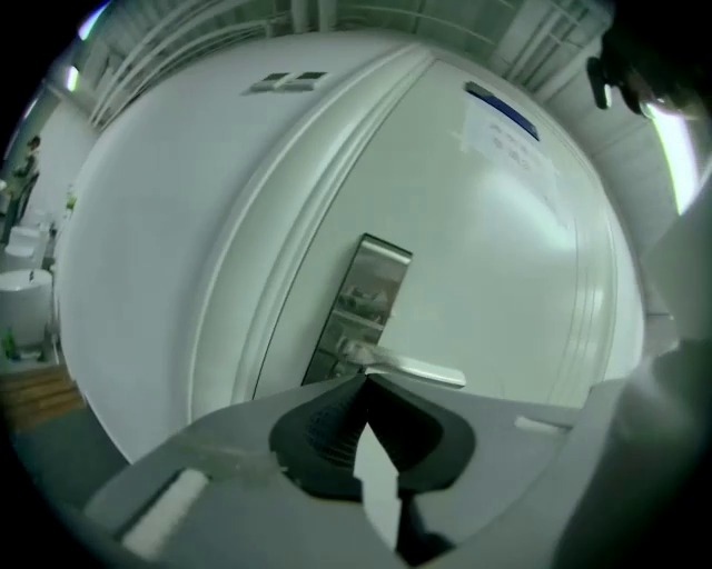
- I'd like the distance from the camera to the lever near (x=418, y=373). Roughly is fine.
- About 6 in
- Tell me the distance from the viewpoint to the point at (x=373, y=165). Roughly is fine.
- About 8 in
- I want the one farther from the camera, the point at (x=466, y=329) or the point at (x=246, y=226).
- The point at (x=466, y=329)
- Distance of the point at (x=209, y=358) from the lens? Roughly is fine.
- About 7 in
